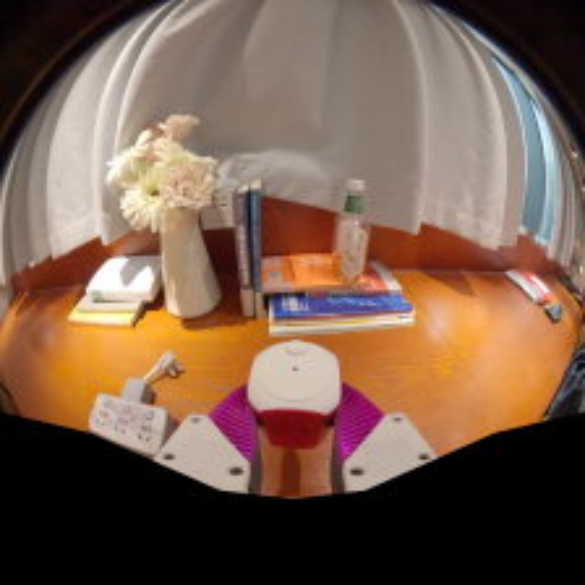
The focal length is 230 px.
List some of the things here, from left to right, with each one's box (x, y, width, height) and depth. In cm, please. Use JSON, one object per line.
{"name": "flower bouquet", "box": [107, 115, 115, 204], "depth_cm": 25.6}
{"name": "white vase", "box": [159, 209, 63, 110], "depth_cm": 40.9}
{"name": "white power strip", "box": [201, 188, 34, 42], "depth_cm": 45.2}
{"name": "blue book", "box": [248, 180, 18, 139], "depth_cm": 31.3}
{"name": "orange book", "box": [261, 253, 105, 39], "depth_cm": 48.5}
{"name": "blue book", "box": [272, 292, 143, 27], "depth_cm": 43.6}
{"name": "clear glass bottle", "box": [332, 178, 39, 104], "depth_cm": 40.9}

